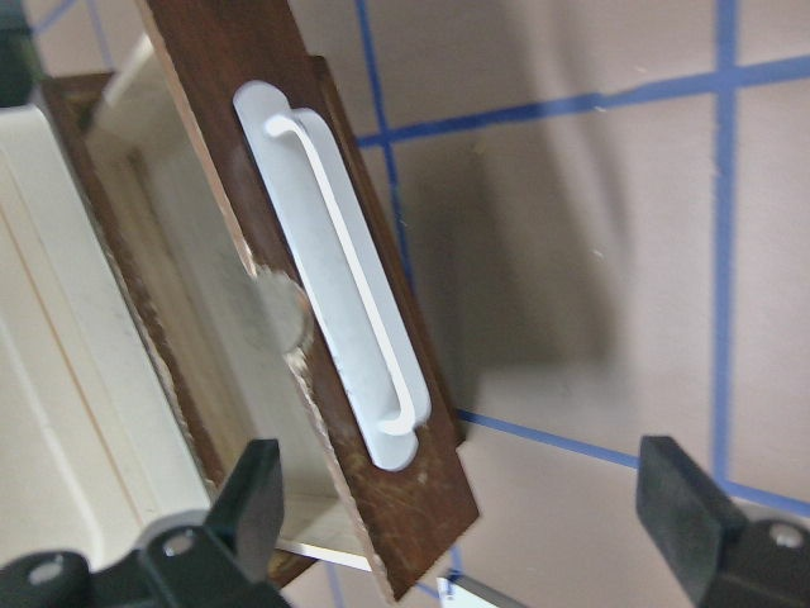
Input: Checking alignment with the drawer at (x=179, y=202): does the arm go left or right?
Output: left
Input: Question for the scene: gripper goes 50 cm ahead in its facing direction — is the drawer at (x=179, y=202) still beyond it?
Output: no
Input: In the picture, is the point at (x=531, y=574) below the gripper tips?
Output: yes
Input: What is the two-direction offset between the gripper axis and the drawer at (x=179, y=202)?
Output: left: 15.8 cm and up: 5.6 cm
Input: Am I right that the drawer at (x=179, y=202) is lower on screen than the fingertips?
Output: no
